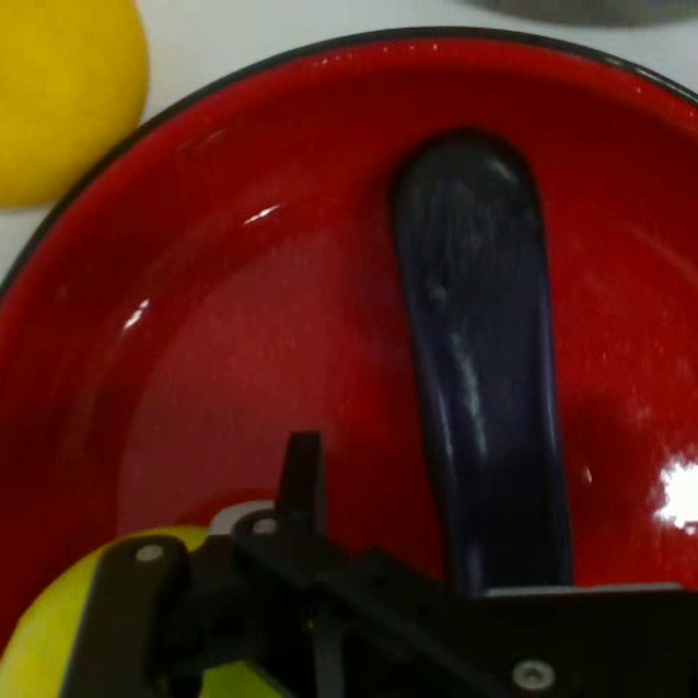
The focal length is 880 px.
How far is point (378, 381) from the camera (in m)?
0.24
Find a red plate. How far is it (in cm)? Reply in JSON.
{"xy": [229, 365], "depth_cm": 23.9}
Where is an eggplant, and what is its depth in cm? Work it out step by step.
Position in the image: (482, 365)
Edges: (416, 370), (553, 353)
Size in the image = √((553 - 416)² + (370 - 353)²) = 138 px
Physical size ≈ 3.3 cm
Depth = focal length × physical size / size in the image = 880 × 3.3 / 138 = 21.0 cm
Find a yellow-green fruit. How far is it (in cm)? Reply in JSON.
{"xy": [54, 640], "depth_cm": 16.3}
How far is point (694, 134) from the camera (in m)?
0.21
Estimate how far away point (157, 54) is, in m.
0.25
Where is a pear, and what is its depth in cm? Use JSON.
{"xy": [16, 87], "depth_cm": 19.9}
